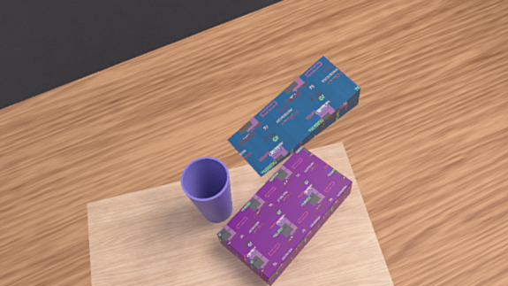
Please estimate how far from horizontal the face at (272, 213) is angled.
about 0 deg
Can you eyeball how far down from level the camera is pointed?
about 59 deg
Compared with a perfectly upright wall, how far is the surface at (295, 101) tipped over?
about 78 deg
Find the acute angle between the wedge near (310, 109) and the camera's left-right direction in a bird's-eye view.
about 38 deg
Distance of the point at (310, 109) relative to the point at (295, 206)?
about 18 centimetres
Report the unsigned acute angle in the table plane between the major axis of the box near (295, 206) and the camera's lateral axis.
about 48 deg
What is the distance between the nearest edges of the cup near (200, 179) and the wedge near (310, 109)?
about 6 centimetres
